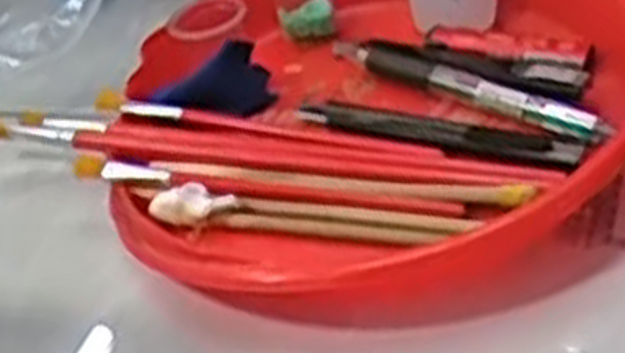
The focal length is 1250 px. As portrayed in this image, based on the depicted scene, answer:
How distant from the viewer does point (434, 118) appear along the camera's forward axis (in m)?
0.542

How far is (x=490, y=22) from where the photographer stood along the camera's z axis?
617mm

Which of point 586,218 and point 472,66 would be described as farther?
point 472,66

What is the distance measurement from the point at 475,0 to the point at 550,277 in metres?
0.190

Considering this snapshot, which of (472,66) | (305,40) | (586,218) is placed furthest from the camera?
(305,40)

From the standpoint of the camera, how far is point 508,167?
0.509 m

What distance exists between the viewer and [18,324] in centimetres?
50.8

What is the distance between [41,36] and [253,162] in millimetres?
165

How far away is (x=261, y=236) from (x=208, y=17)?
0.137 metres

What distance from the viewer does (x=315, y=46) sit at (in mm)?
619

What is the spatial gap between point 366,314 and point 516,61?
0.546 ft

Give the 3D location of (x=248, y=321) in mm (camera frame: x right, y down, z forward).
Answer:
(-24, 55, 483)

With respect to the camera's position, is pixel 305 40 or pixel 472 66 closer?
pixel 472 66

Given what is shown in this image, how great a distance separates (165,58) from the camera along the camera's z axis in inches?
23.54

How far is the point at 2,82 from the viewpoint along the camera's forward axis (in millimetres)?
640

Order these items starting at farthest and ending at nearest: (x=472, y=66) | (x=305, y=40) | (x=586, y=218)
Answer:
(x=305, y=40), (x=472, y=66), (x=586, y=218)

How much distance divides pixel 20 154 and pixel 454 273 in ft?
0.812

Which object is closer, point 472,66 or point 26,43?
point 472,66

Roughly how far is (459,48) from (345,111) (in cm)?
6.9

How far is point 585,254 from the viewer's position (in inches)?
18.82

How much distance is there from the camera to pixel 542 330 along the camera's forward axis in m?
0.446

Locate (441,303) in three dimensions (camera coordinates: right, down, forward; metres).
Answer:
(0.047, 0.046, 0.460)

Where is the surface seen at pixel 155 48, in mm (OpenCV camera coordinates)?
(-75, -62, 605)
